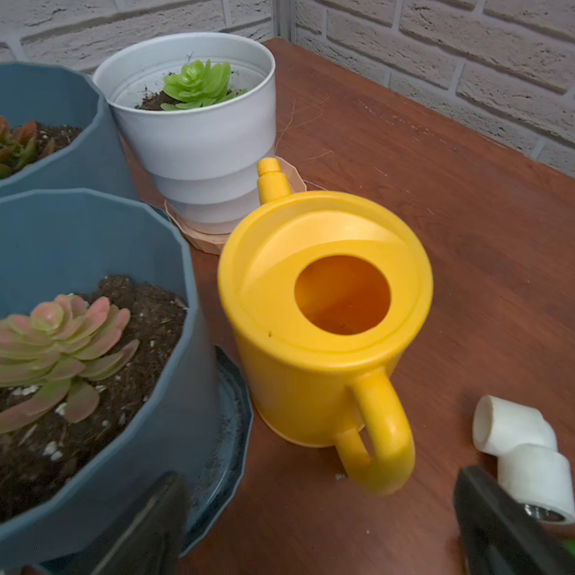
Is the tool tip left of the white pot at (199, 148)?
No.
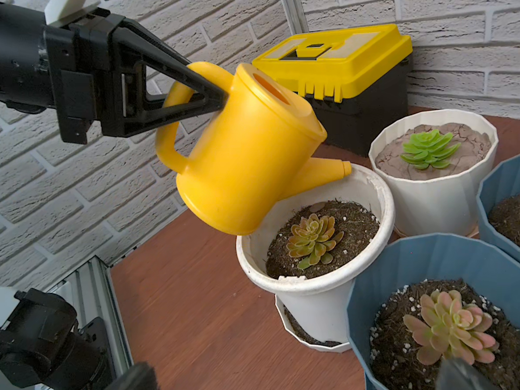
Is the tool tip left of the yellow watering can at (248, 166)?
No.
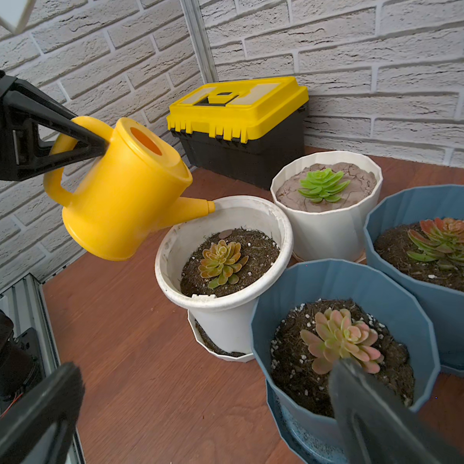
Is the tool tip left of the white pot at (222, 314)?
Yes.
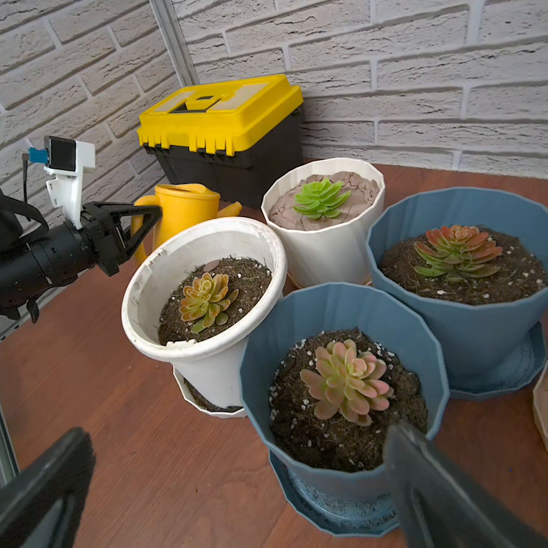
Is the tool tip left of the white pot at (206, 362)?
No.
